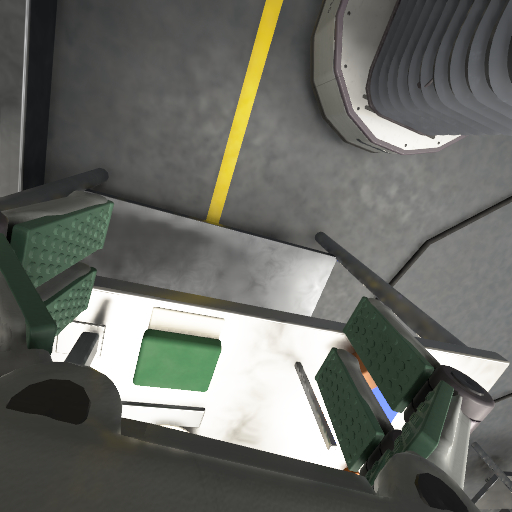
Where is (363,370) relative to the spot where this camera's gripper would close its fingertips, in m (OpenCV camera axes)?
(0.163, 0.140, 0.267)

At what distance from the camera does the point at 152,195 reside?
103.2cm

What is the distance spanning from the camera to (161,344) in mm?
329

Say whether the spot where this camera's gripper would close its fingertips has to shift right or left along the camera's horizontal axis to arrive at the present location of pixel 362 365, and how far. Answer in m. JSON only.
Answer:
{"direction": "right", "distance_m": 0.164}

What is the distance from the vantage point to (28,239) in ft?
0.222

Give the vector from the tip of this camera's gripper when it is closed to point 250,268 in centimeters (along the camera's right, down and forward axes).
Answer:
(-0.7, 2.3, 85.3)

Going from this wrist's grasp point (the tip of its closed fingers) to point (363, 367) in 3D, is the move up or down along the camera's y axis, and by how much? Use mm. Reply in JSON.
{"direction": "down", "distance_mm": 137}

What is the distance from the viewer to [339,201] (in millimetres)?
1166

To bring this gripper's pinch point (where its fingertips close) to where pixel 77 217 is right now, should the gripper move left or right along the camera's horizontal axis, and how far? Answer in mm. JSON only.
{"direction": "left", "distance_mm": 42}

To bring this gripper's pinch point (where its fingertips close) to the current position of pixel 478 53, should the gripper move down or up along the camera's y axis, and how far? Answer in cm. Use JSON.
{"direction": "up", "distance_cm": 35.3}

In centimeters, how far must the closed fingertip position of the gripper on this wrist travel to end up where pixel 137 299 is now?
24.4

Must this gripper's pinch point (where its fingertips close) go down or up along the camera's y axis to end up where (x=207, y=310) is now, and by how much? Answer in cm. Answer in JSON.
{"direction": "down", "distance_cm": 4.8}

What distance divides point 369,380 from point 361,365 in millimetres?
22

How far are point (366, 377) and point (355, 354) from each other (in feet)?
0.117

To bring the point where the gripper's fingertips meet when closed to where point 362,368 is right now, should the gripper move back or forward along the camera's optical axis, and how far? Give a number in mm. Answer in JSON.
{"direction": "forward", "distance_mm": 270}

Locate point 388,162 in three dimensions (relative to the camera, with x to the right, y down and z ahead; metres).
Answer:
(0.535, -0.377, 1.137)

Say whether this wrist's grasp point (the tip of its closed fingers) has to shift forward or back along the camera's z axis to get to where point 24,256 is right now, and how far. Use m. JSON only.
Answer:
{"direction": "back", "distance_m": 0.058}

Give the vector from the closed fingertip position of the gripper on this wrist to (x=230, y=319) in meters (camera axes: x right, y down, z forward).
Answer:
(-0.021, 0.062, 0.239)

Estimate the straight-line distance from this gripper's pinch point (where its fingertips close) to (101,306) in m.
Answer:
0.264
